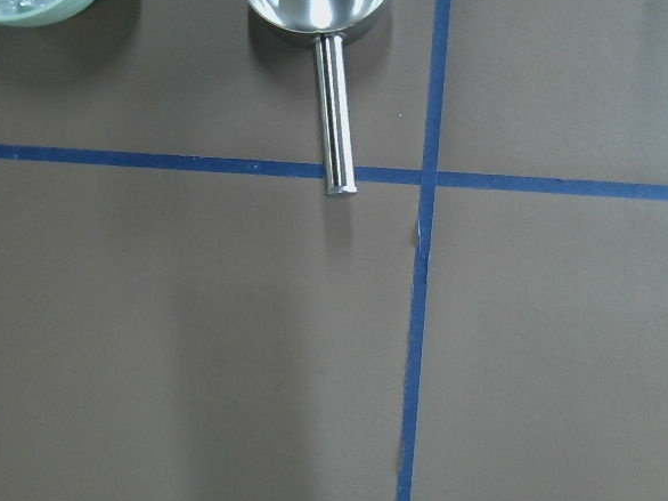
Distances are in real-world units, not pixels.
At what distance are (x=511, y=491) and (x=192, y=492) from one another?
0.222 meters

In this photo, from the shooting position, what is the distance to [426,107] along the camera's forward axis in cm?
35.5

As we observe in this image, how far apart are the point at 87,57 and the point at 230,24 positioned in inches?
4.01

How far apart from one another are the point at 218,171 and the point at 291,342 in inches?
5.04

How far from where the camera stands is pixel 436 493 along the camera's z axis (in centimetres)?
36.6

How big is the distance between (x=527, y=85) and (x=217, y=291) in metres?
0.252

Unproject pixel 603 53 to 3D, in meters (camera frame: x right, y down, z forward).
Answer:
(0.179, -0.131, 0.349)

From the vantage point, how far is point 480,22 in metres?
0.351

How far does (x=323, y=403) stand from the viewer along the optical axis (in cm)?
36.6

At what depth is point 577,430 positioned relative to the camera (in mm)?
361

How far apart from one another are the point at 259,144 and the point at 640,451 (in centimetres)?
33.4

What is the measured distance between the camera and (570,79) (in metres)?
0.351

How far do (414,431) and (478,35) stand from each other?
272 millimetres

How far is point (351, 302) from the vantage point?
362 mm

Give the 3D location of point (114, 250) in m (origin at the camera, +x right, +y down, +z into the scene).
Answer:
(-0.152, 0.000, 0.366)

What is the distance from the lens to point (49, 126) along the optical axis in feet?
1.194

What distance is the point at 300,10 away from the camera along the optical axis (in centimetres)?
32.9

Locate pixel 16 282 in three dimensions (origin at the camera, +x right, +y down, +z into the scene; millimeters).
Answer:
(-223, 22, 369)
